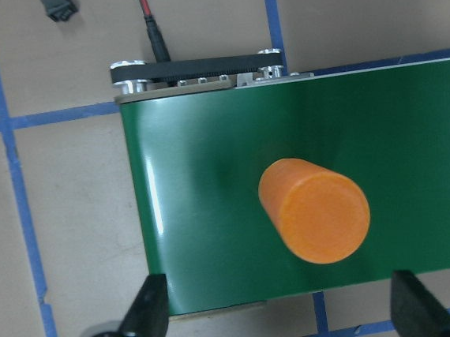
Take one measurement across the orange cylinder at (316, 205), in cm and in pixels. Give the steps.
Actual size ≈ 4.2 cm
Edge pixels: (276, 230), (355, 183)
Apparent size = sqrt((355 - 276)^2 + (230 - 183)^2) = 92 px
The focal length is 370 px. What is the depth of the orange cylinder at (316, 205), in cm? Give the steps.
Depth = focal length * actual size / apparent size = 370 * 4.2 / 92 = 16.9 cm
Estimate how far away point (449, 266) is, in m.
0.244
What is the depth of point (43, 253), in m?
0.312
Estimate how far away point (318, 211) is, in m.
0.165
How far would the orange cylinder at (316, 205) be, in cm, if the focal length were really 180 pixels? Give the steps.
Depth = focal length * actual size / apparent size = 180 * 4.2 / 92 = 8.2 cm
